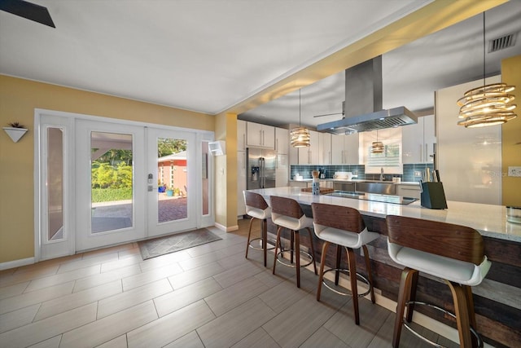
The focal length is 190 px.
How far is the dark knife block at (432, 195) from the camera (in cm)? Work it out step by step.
Endpoints: (433, 181), (433, 209)
True span ≈ 24.2 cm
Apparent span = 209 − 181 = 28 px
Depth = focal length × true span / apparent span = 190 × 24.2 / 28 = 164.2 cm
